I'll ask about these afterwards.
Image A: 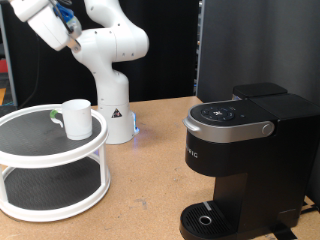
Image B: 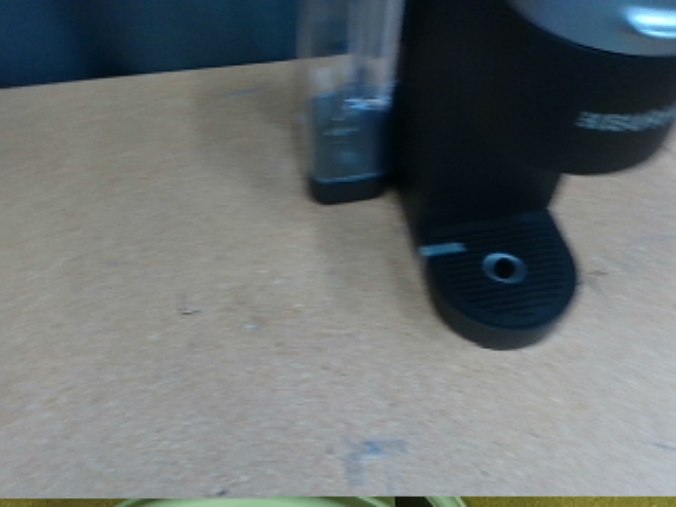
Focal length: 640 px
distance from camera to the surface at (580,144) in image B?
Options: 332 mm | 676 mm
332 mm

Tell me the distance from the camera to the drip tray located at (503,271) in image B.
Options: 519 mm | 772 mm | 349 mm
519 mm

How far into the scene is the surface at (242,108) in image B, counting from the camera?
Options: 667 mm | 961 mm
667 mm

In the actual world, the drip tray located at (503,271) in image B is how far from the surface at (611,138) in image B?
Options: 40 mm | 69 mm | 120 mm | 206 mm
206 mm

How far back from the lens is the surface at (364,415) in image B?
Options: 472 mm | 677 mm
472 mm

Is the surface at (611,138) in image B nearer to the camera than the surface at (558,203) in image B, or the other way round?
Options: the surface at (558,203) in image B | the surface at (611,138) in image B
the surface at (611,138) in image B

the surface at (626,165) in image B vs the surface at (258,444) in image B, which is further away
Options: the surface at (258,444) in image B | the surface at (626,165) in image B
the surface at (258,444) in image B

